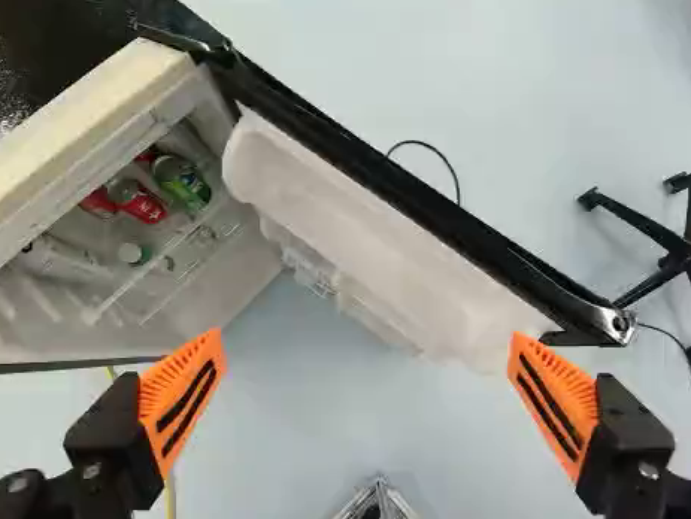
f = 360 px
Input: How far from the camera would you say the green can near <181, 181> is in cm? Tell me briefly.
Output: That's 66.5 centimetres.
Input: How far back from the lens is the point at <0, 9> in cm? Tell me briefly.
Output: I'd say 38.0 centimetres.
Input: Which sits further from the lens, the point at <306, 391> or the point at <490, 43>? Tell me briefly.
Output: That would be the point at <490, 43>.
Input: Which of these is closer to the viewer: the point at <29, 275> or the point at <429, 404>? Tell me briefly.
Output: The point at <29, 275> is closer to the camera.
